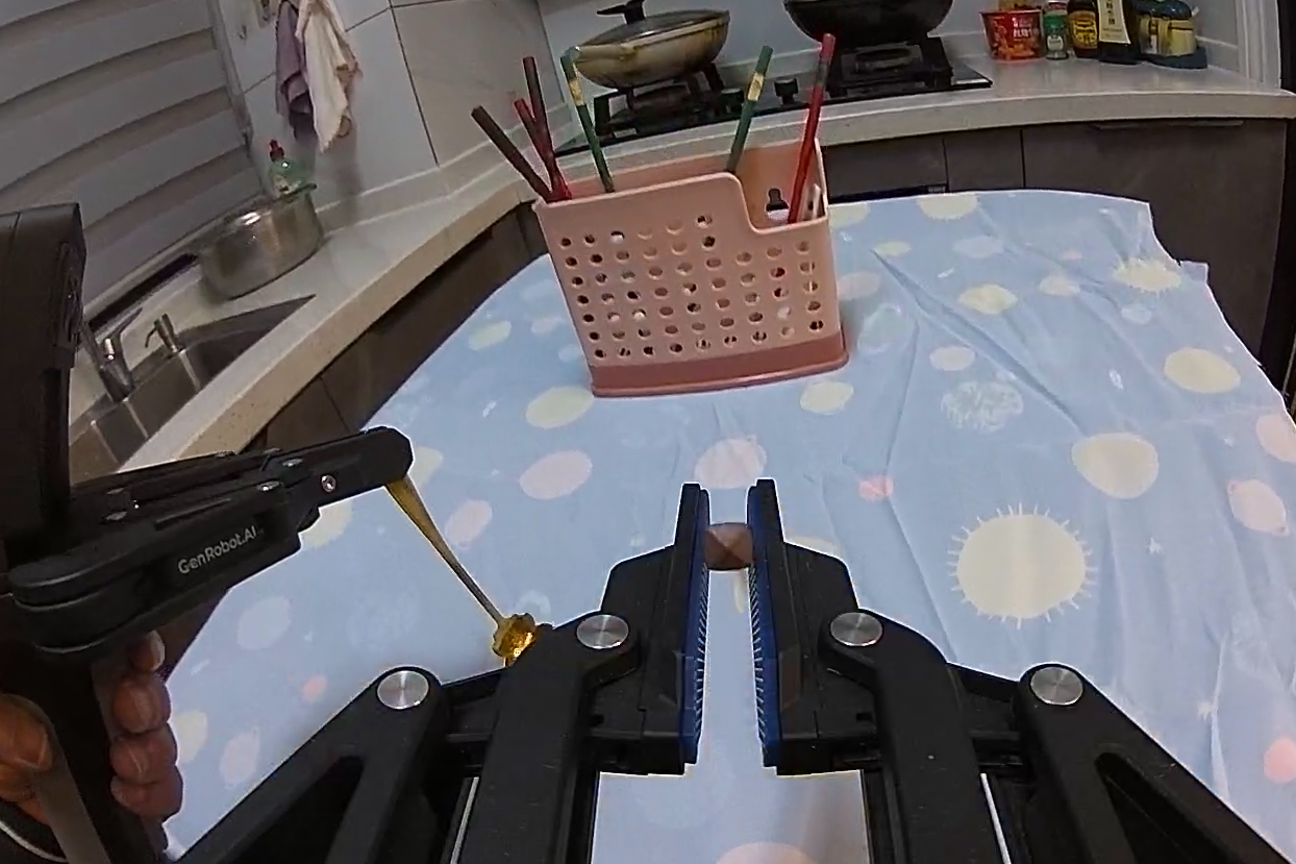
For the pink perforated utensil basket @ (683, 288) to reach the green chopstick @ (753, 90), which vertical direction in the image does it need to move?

Up

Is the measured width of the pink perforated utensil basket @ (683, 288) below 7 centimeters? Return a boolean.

False

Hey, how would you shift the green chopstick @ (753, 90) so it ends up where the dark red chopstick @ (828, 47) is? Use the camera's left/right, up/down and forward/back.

Right: 5.1 centimeters, up: 3.3 centimeters, back: 0.2 centimeters

